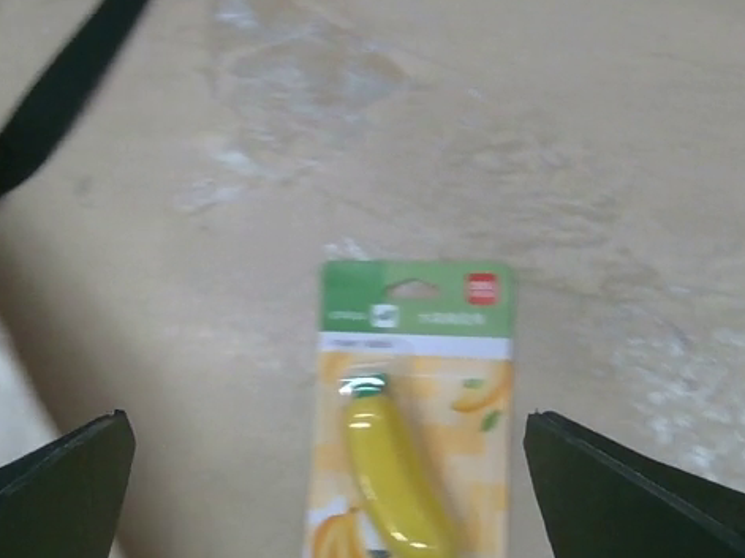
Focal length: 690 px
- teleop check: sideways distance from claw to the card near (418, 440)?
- right 1.3 inches
